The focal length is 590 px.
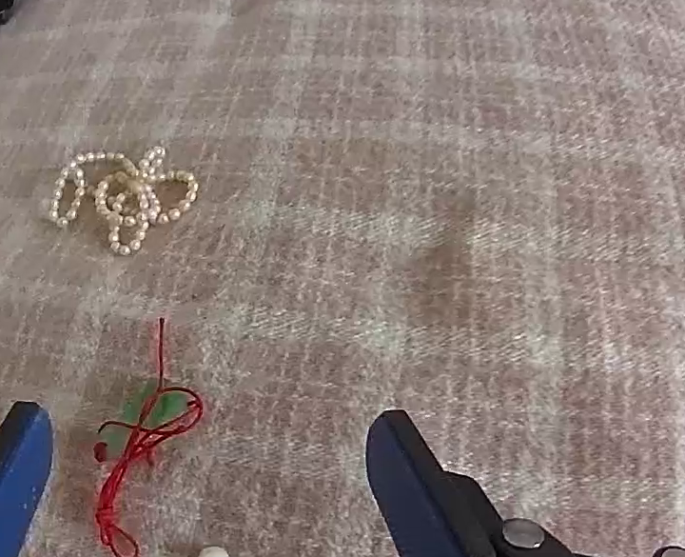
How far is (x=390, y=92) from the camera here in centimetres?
22.4

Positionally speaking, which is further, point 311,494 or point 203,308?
point 203,308

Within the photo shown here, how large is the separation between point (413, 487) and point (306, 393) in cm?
7.2

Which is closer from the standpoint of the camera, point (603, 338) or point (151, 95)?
point (603, 338)

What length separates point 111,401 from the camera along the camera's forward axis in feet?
0.56

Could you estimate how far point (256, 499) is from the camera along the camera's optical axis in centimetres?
15.4

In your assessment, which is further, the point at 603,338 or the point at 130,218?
the point at 130,218

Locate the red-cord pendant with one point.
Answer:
(144, 435)

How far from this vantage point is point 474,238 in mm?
189

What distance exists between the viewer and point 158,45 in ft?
0.85

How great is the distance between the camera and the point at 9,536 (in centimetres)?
8.0

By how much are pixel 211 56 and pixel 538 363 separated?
19.0 cm

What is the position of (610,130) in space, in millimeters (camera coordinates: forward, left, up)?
(205, -106, 54)

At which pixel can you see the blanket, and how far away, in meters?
[528, 188], 0.196 meters

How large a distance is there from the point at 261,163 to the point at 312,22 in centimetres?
8.8

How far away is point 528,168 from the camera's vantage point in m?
0.20

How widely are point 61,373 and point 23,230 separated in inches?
2.77

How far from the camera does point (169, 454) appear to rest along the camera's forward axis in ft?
0.53

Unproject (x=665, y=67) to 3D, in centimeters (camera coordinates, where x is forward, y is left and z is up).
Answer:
(22.0, -14.9, 8.8)
